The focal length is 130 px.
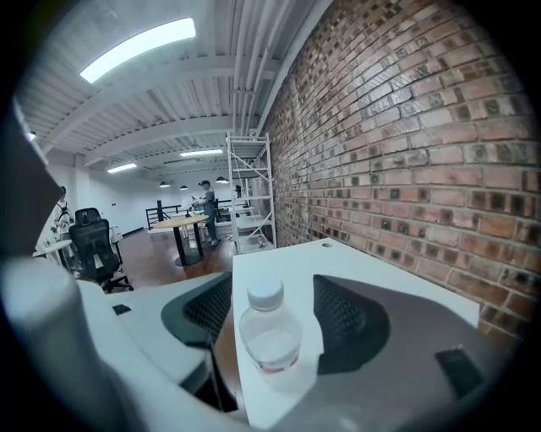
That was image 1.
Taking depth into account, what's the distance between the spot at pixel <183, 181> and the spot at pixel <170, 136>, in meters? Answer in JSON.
{"estimate_m": 3.03}

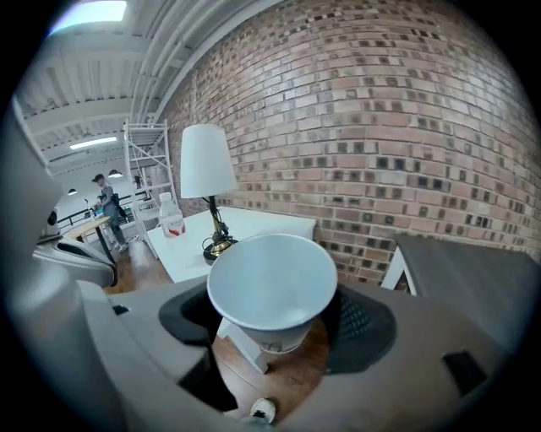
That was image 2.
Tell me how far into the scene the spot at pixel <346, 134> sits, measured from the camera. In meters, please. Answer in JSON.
{"estimate_m": 0.44}

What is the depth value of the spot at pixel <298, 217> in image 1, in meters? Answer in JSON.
{"estimate_m": 1.21}

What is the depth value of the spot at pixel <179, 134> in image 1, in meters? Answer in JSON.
{"estimate_m": 2.26}

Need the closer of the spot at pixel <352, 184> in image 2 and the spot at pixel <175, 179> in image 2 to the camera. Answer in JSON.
{"estimate": "spot at pixel <352, 184> in image 2"}

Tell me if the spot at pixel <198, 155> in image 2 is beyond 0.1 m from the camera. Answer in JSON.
{"estimate": true}

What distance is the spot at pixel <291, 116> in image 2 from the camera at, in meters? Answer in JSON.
{"estimate_m": 0.53}

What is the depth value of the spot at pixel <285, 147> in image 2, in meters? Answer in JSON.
{"estimate_m": 0.61}

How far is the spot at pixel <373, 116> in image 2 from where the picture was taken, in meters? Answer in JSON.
{"estimate_m": 0.35}

